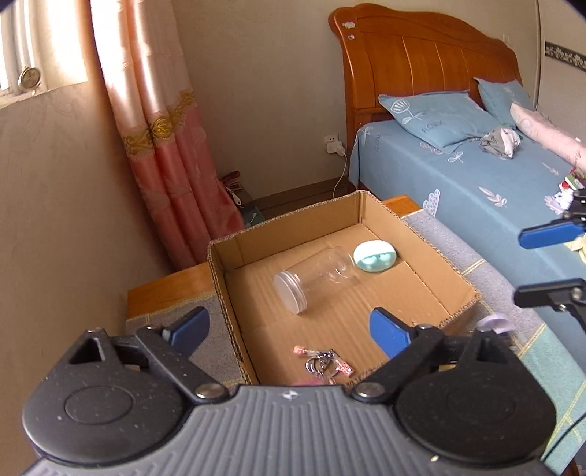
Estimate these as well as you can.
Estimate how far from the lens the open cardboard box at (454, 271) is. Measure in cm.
26.9
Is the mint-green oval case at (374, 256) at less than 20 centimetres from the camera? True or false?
False
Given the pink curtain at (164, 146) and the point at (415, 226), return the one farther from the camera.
pink curtain at (164, 146)
